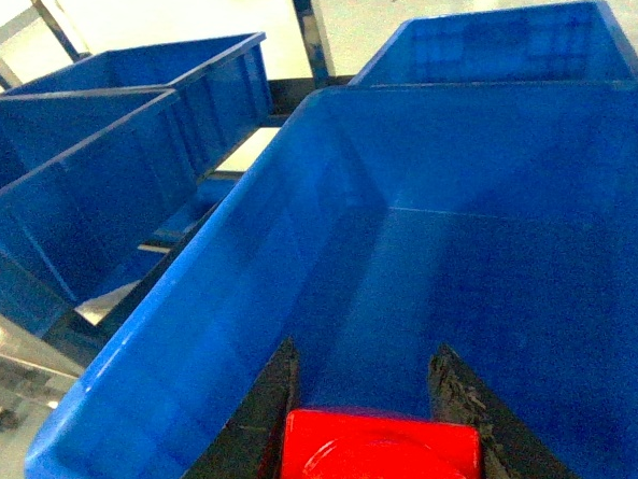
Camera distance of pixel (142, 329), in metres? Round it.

0.27 metres

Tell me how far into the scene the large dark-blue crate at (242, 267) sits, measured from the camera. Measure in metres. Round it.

0.36 metres

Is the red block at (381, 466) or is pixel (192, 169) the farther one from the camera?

Pixel (192, 169)

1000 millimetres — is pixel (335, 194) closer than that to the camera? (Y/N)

Y

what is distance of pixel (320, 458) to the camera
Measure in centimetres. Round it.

7 centimetres

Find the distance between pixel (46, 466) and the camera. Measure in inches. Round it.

8 inches

